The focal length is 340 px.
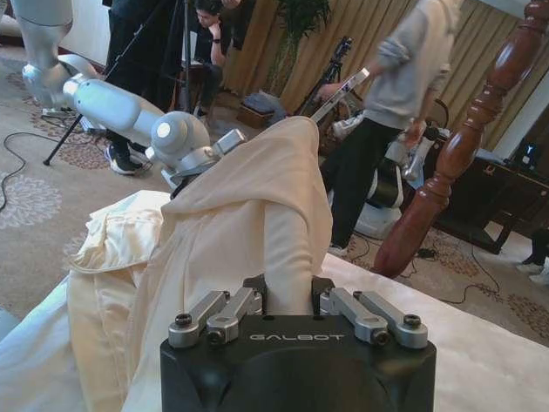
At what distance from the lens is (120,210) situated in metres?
0.76

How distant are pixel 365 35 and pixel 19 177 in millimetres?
4246

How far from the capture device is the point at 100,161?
2.02 metres

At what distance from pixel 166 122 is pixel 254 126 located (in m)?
3.62

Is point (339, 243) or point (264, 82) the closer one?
point (339, 243)

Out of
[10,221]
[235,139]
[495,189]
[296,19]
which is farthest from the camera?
[296,19]

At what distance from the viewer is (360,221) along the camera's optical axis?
8.158 ft

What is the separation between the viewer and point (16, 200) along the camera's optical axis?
1471 millimetres

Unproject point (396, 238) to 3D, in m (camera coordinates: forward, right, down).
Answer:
(0.990, 0.352, 0.093)

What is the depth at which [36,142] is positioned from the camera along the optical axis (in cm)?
192.3

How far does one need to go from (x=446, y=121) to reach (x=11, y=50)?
4.73m

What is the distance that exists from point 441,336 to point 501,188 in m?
3.00

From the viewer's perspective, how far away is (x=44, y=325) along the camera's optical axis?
0.47 m

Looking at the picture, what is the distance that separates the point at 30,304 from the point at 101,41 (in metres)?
3.22

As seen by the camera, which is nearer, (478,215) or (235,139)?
(235,139)

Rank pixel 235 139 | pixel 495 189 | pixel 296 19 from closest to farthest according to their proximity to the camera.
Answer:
pixel 235 139 → pixel 495 189 → pixel 296 19

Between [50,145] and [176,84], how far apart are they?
0.83 metres

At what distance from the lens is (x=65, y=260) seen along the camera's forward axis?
1.30m

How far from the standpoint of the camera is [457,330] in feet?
2.56

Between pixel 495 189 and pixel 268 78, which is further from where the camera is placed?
pixel 268 78

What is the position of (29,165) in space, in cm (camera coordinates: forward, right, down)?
(171.7, -126.2, -20.7)

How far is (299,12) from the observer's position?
12.705 feet

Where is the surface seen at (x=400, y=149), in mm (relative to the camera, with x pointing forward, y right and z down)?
(2526, 930, -419)
